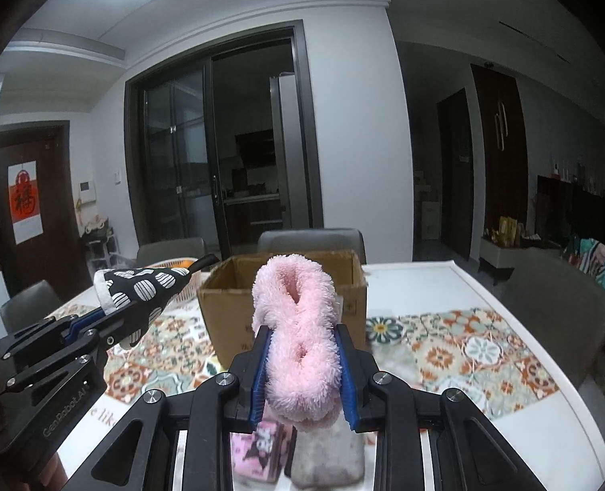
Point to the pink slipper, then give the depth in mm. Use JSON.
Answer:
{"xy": [298, 335], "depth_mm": 102}

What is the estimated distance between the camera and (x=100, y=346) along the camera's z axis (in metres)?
0.083

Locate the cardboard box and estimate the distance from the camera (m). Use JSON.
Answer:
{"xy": [226, 311], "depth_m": 0.318}

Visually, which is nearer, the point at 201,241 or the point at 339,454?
the point at 339,454

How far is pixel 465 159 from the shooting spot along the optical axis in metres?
2.361

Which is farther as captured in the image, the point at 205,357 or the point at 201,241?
the point at 201,241

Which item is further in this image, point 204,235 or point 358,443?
point 204,235

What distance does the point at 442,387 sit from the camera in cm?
26.9

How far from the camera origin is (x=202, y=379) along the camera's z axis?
334 mm

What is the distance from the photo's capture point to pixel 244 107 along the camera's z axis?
10.787ft

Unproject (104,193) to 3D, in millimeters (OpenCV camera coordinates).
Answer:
(-1813, -525, 1703)

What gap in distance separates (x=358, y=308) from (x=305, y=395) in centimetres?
23.0

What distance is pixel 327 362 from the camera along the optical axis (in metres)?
0.089

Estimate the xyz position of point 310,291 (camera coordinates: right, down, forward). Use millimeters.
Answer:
(4, 23, 122)

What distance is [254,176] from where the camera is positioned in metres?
3.705

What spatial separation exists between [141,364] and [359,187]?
1411 mm

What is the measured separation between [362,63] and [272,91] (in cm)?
70.2

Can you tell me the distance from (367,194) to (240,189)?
2761 mm

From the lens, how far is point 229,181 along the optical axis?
3.753 meters
